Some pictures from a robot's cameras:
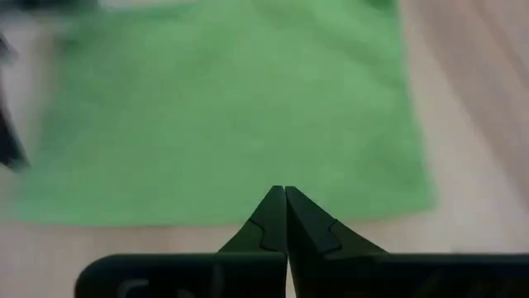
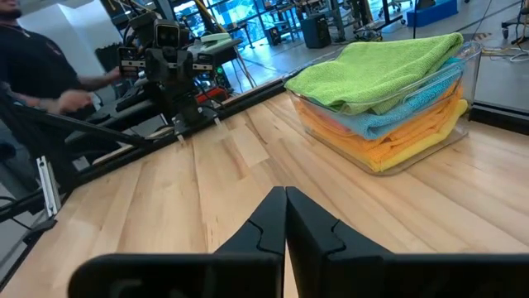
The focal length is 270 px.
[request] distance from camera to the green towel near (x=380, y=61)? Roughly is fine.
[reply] About 15 in from the camera.
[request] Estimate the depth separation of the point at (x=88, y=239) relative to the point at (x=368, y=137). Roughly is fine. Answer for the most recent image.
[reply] 5 in farther.
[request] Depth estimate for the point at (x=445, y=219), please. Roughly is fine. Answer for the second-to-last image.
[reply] The camera is 7 in from the point at (x=445, y=219).
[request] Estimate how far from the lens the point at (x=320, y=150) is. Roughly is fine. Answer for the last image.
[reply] That's 17 in.
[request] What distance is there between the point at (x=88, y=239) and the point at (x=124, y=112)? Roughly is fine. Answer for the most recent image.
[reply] roughly 28 in
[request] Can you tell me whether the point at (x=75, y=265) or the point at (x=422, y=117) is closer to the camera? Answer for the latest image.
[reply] The point at (x=422, y=117) is closer.
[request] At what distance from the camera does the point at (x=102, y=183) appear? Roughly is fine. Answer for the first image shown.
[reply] It's 8 in away.
